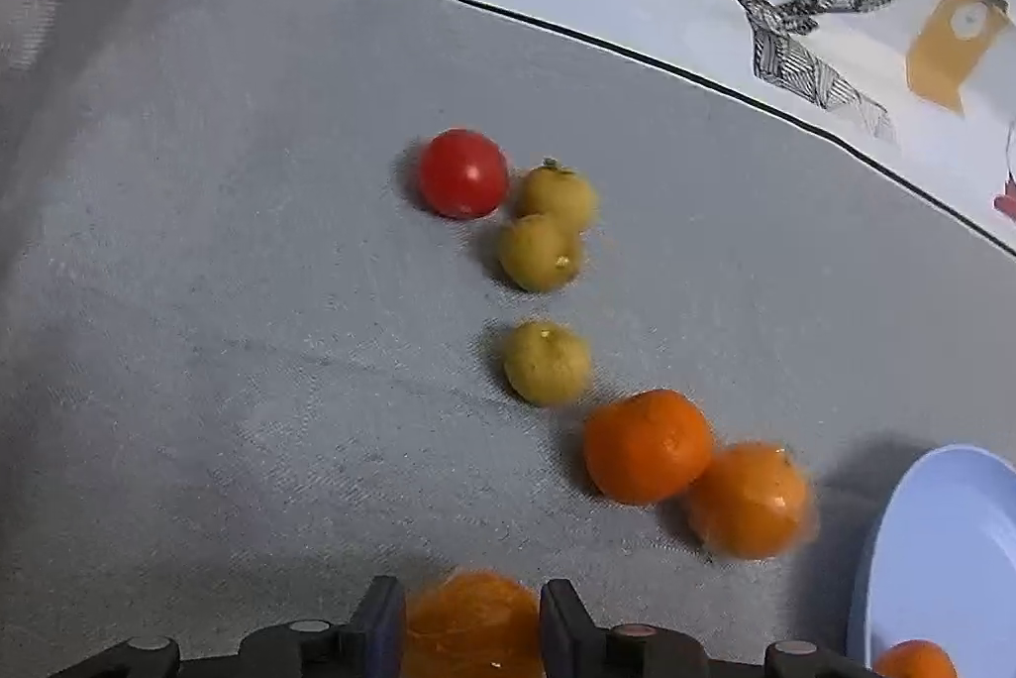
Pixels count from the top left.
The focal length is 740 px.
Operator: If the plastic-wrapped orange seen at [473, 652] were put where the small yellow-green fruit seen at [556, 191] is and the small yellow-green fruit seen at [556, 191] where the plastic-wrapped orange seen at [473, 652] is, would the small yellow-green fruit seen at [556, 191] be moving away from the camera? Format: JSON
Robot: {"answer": "no"}
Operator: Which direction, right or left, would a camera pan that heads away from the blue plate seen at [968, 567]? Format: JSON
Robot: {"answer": "left"}
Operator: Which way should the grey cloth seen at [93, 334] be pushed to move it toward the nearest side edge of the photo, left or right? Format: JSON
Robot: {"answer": "left"}
